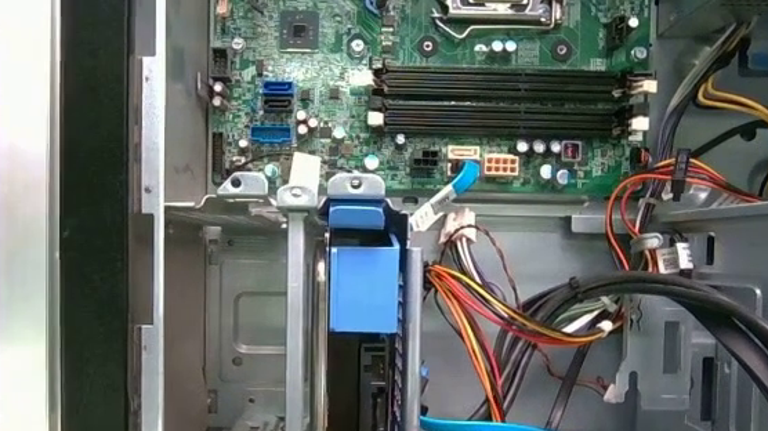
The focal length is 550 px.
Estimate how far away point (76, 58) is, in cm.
14.9
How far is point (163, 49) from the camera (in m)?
0.157
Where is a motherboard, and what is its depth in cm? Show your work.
Location: (394, 53)
Opposite edges: (212, 57), (650, 62)
Span in the image = √((650 - 212)² + (62 - 57)²) = 438 px
Physical span ≈ 24.7 cm
Depth = focal length · physical span / span in the image = 550 · 24.7 / 438 = 31.0 cm
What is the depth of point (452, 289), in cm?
26.8
